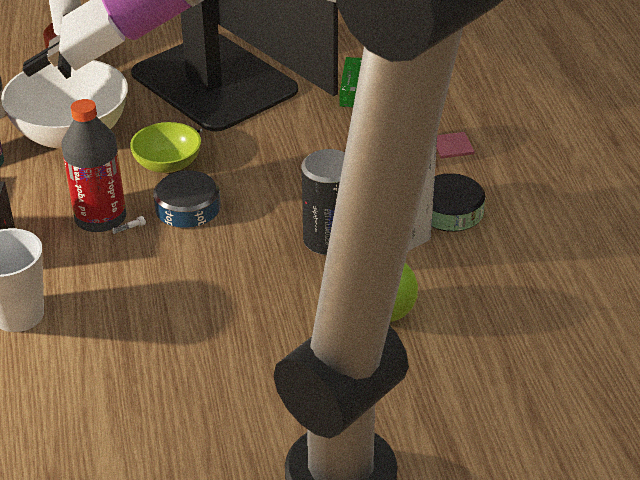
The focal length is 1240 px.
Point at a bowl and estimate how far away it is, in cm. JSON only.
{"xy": [166, 146], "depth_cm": 171.9}
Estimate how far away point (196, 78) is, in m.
1.825
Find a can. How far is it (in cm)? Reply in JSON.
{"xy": [187, 199], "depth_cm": 158.2}
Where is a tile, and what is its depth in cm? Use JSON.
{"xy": [453, 145], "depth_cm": 171.8}
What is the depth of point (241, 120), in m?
1.769
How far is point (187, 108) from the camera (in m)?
1.783
